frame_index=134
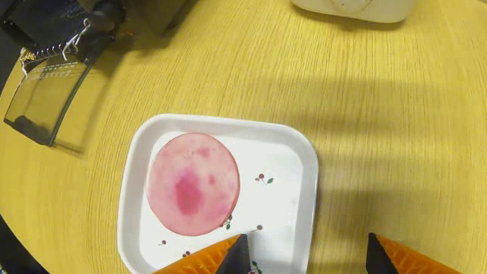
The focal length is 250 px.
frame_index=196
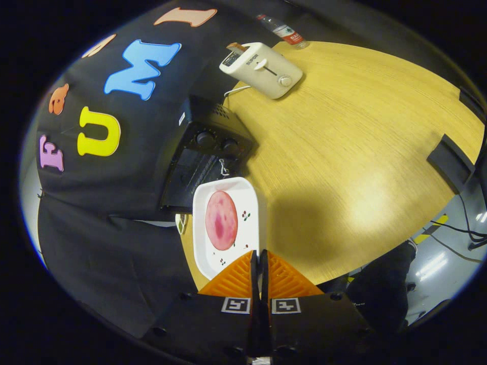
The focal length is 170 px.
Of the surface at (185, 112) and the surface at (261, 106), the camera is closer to the surface at (185, 112).
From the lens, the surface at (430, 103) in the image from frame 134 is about 0.161 m away.
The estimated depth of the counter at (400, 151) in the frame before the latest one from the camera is 0.157 m.
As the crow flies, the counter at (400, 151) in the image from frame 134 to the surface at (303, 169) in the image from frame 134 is 0.076 m.
